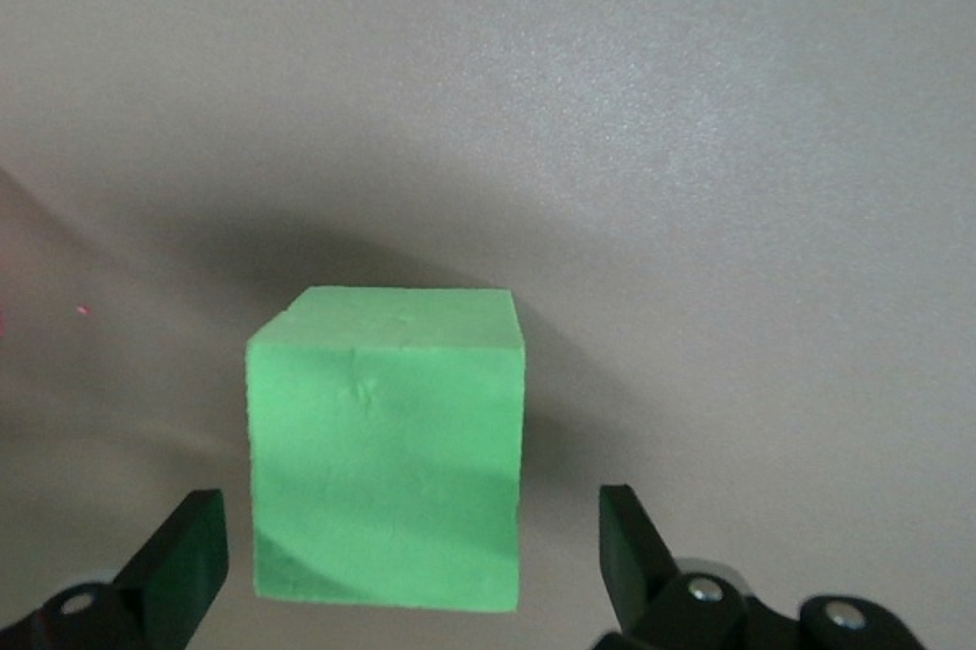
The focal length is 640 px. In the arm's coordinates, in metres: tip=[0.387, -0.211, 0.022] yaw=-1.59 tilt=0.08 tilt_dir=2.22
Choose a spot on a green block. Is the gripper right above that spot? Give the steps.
Green block: pixel (385, 445)
Spot straight below the gripper: (413, 494)
Offset right in the image ≈ -0.002 m
Offset up in the image ≈ 0.029 m
Image right, in the arm's axes = (cos(yaw), sin(yaw)) = (cos(-1.59), sin(-1.59)) = (-0.019, -1.000)
Image up, in the arm's axes = (-sin(yaw), cos(yaw)) = (1.000, -0.019)
Move = offset right * image right + offset up * image up = -0.002 * (-0.019, -1.000) + 0.029 * (1.000, -0.019) = (0.029, 0.001) m
Goal = tip + move = (0.387, -0.211) + (0.029, 0.001) = (0.416, -0.210) m
Length of the move = sqrt(0.029^2 + 0.001^2) = 0.029 m
Lined up (within 0.02 m)? 0.029 >= 0.02, so no
